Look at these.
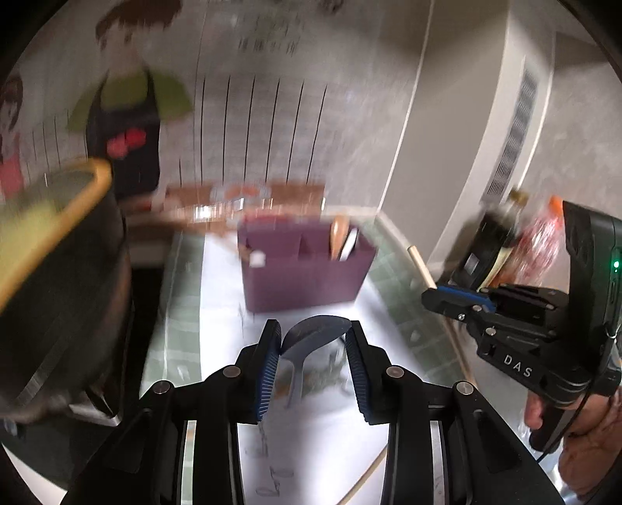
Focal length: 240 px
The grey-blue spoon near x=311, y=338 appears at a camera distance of 0.113m.
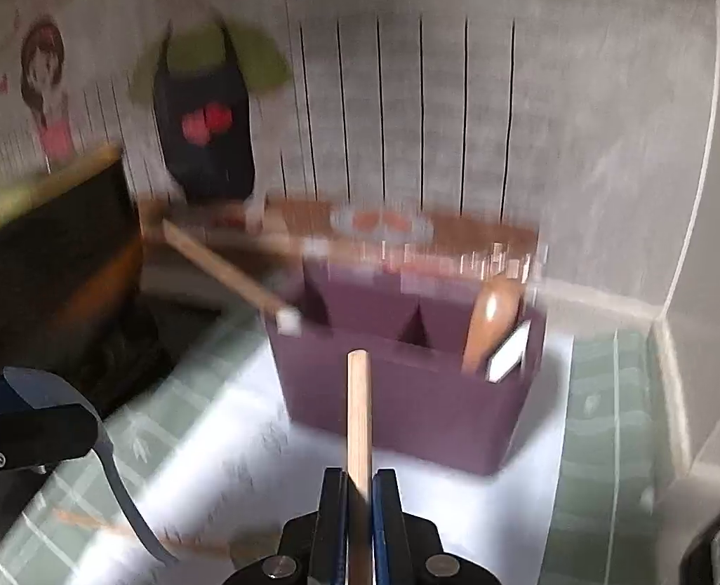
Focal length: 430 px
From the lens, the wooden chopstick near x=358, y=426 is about 0.126m away.
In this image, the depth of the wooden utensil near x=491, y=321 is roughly 0.289m.
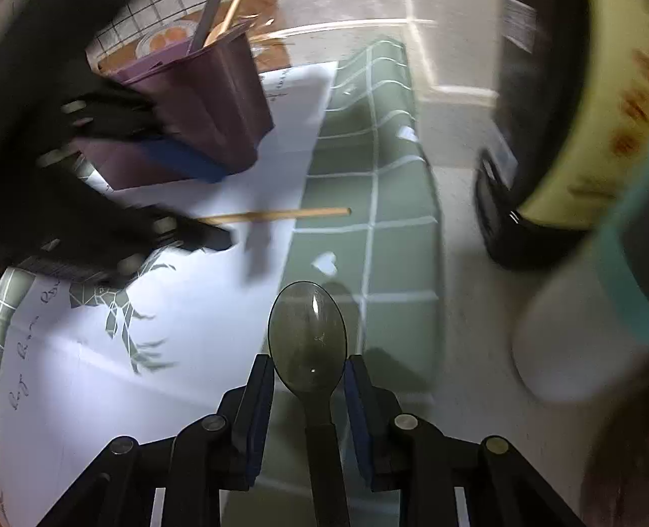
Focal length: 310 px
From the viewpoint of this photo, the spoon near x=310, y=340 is 0.124m away.
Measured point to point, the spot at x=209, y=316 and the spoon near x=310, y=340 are 0.079m apart.
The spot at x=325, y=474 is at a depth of 0.084m.
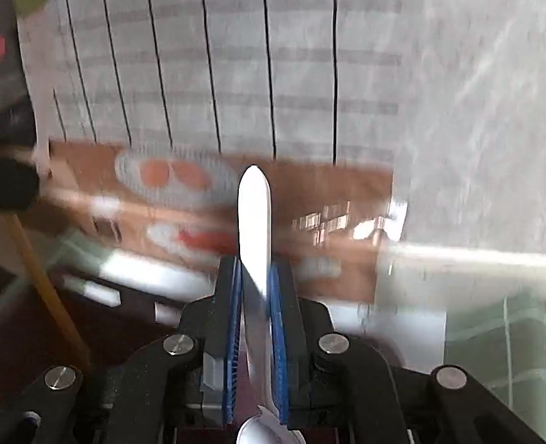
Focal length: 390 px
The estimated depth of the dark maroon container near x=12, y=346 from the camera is 0.252m.
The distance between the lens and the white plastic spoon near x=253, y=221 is 0.121m.
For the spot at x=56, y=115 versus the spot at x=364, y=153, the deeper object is the spot at x=56, y=115.
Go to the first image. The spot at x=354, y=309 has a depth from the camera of 0.382m.
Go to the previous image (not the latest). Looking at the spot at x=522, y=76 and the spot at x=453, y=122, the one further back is the spot at x=453, y=122.
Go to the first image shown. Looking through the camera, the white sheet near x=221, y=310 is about 0.333m away.
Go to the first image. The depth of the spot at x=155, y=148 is 0.313m.
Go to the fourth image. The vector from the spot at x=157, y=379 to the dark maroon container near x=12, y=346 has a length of 0.271m.
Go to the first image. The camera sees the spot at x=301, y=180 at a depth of 0.446m.
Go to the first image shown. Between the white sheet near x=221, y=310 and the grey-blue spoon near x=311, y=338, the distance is 0.260m.
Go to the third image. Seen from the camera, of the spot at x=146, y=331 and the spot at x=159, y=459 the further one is the spot at x=146, y=331.
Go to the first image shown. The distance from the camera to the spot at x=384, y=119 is 0.393m.
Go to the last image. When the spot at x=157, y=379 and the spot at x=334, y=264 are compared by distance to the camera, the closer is the spot at x=157, y=379.
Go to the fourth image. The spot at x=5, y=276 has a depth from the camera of 0.324m.
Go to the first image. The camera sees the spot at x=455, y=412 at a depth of 0.053m.
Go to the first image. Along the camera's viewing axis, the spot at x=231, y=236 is 0.463m out.
